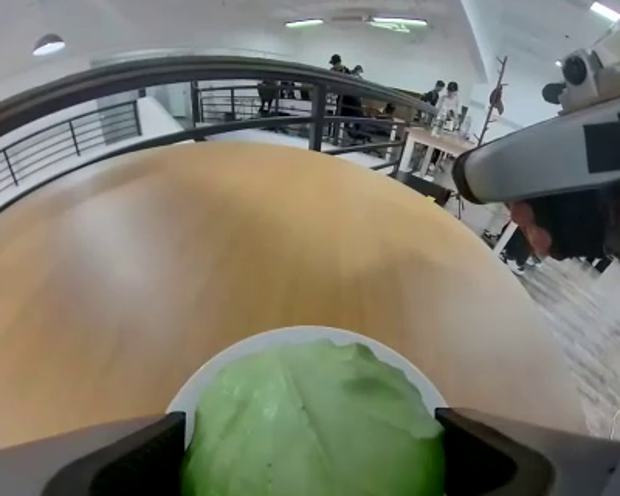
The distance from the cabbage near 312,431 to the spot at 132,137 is 630 cm.
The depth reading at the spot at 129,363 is 11 cm.
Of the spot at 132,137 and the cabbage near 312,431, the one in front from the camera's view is the cabbage near 312,431.
